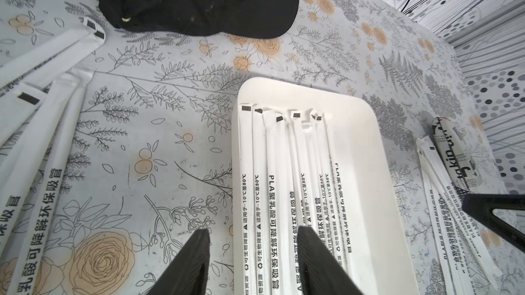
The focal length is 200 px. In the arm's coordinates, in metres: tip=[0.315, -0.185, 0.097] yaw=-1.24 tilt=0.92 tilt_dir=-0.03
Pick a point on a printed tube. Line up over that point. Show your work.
Printed tube: pixel (453, 155)
Where the gripper would land: (208, 222)
Gap right in the image ≈ 0.411 m
Gap up in the image ≈ 0.087 m
Image right, in the arm's axes = (cos(yaw), sin(yaw)) = (cos(-1.24), sin(-1.24)) = (0.325, -0.946)
Image up, in the arm's axes = (-sin(yaw), cos(yaw)) = (0.946, 0.325)
Move = gap right × image right + gap up × image up = 0.411 × (0.325, -0.946) + 0.087 × (0.946, 0.325) = (0.216, -0.361) m
Goal = tip + move = (0.315, -0.185) + (0.216, -0.361) = (0.531, -0.546) m
Length of the move = √(0.216² + (-0.361)²) = 0.421 m
Lined up before moving (within 0.02 m)? 0.421 ≥ 0.02, so no
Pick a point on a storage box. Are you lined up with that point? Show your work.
Storage box: pixel (360, 137)
Where the gripper would land: (208, 222)
Gap right in the image ≈ 0.186 m
Gap up in the image ≈ 0.089 m
Image right, in the arm's axes = (cos(yaw), sin(yaw)) = (cos(-1.24), sin(-1.24)) = (0.325, -0.946)
Image up, in the arm's axes = (-sin(yaw), cos(yaw)) = (0.946, 0.325)
Move = gap right × image right + gap up × image up = 0.186 × (0.325, -0.946) + 0.089 × (0.946, 0.325) = (0.145, -0.147) m
Goal = tip + move = (0.315, -0.185) + (0.145, -0.147) = (0.460, -0.332) m
Length of the move = √(0.145² + (-0.147)²) = 0.206 m
Lined up (within 0.02 m)? 0.206 ≥ 0.02, so no
